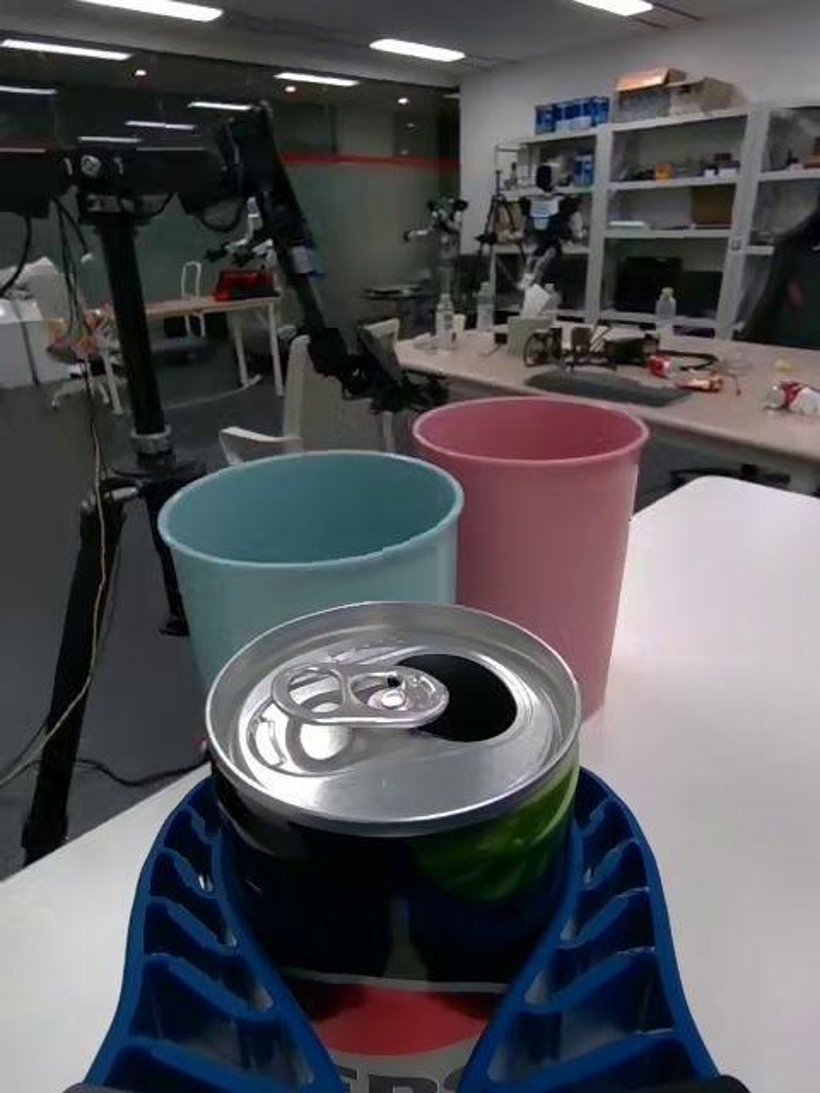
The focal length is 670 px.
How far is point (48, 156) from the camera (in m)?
0.605
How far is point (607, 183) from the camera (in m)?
6.787
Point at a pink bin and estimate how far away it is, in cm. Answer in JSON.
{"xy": [545, 521], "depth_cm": 42.6}
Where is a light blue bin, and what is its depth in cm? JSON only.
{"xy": [222, 578], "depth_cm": 30.8}
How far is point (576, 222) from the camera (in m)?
5.940
